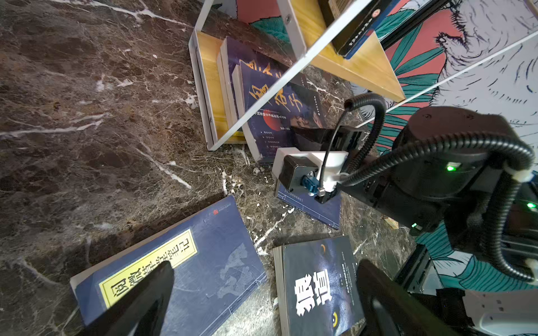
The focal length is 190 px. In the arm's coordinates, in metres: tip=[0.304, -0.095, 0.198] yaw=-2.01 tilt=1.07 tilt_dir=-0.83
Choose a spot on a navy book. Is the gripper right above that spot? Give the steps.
Navy book: at (320, 308)
Going straight down, the gripper lands at: (174, 269)
Offset right in the picture: about 0.241 m
Offset up in the picture: about -0.057 m
Picture right, in the arm's axes = (cos(yaw), sin(yaw)) = (cos(-2.01), sin(-2.01)) = (-0.425, -0.905)
Picture up, in the arm's axes = (-sin(yaw), cos(yaw)) = (0.905, -0.425)
Move = offset right * picture right + offset up * picture up = 0.241 * (-0.425, -0.905) + (-0.057) * (0.905, -0.425) = (-0.154, -0.194) m
Goal = tip + move = (0.304, -0.095) + (-0.154, -0.194) = (0.150, -0.289) m
Distance to move = sqrt((-0.154)^2 + (-0.194)^2) = 0.248 m
Lined up (within 0.02 m)? 0.248 >= 0.02, so no
